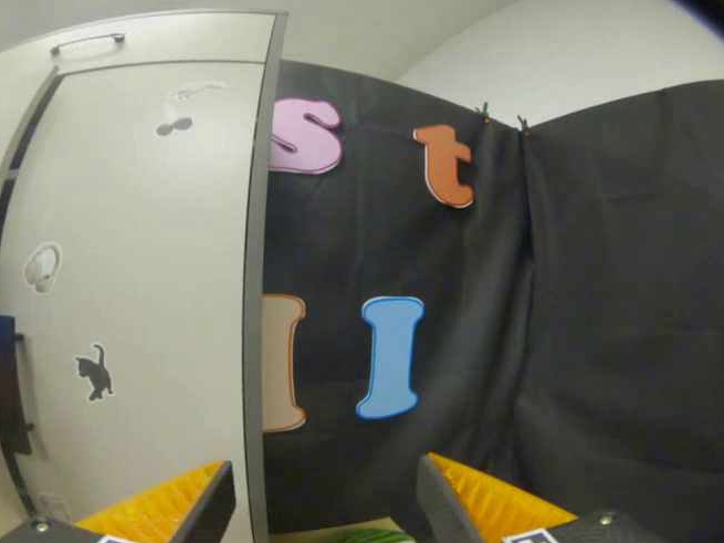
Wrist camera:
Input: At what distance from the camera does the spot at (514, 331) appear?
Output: 92.6 cm.
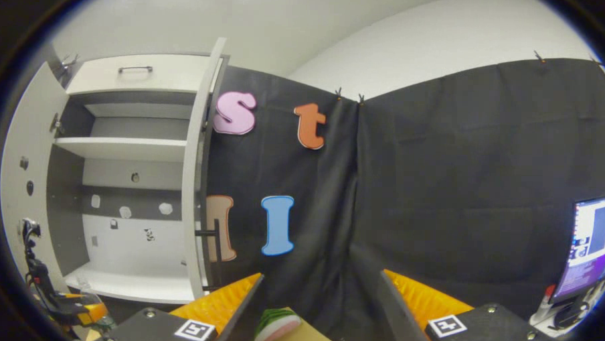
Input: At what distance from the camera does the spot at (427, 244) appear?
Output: 74.7 cm.
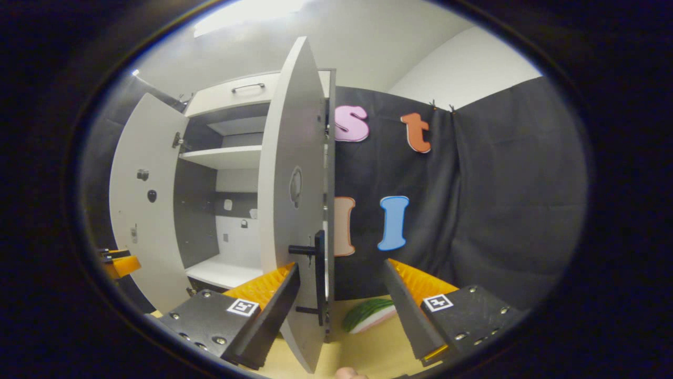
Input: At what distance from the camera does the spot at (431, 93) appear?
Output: 120.0 cm.
